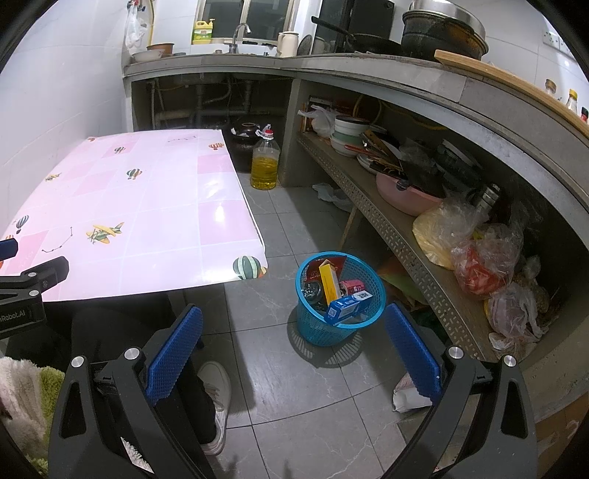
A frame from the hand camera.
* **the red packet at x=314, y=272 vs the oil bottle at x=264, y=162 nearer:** the red packet
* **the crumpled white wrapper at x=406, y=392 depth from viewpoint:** 49.0 cm
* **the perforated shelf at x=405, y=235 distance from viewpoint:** 54.1 cm
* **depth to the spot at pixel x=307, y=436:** 44.8 cm
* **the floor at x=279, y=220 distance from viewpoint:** 112.7 cm
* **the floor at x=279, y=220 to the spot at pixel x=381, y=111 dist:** 89.2 cm
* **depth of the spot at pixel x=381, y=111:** 110.3 cm
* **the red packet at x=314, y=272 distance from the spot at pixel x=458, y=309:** 40.5 cm
